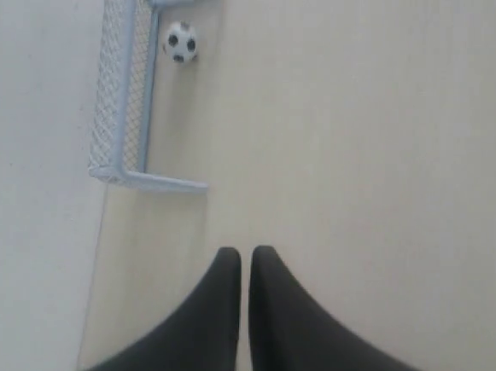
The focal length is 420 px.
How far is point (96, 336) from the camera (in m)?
0.481
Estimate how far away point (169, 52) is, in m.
0.456
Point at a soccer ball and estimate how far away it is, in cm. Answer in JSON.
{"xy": [181, 37], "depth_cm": 45.0}
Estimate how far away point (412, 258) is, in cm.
32.3
